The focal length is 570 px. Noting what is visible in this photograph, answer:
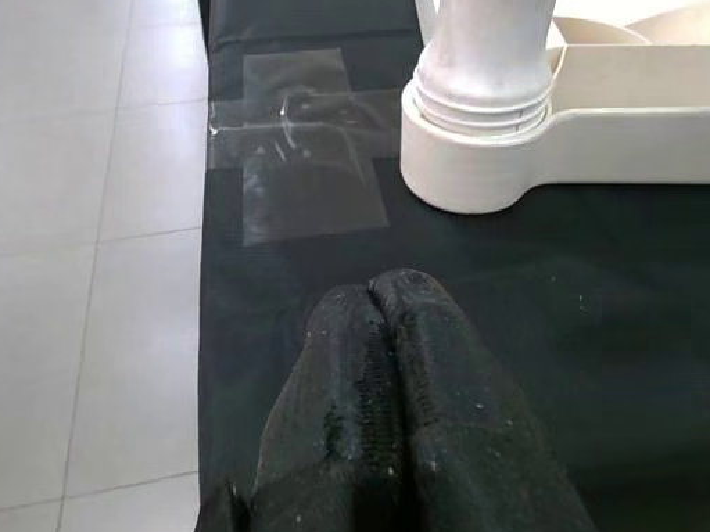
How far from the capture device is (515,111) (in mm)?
211

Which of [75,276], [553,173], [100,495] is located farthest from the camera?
[75,276]

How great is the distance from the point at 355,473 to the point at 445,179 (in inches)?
7.36

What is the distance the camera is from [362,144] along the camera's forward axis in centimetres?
27.9

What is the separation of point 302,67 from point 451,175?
0.481 ft

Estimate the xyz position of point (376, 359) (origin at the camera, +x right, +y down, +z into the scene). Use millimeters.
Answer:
(3, 12, 70)

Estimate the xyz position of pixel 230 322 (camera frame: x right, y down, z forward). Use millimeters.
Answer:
(-45, 20, 202)

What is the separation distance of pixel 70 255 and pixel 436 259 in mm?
1158

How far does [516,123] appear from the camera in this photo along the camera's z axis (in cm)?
21.4

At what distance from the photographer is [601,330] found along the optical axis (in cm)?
20.8

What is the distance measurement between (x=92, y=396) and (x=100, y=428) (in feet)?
0.22

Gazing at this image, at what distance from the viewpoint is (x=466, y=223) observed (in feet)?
0.78

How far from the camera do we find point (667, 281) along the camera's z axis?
0.22 metres

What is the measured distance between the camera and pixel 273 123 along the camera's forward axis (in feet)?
0.95

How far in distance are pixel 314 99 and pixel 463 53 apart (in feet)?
0.40

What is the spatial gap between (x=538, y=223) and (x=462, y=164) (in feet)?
0.14

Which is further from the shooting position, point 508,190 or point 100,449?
point 100,449

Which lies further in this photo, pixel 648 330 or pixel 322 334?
pixel 648 330

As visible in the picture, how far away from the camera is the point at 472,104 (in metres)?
0.21

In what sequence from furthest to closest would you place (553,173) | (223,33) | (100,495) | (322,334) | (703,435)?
(100,495), (223,33), (553,173), (703,435), (322,334)

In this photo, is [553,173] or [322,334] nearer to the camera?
[322,334]

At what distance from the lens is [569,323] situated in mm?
210

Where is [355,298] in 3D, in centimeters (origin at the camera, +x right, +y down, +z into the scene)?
(0.0, 0.5, 8.7)
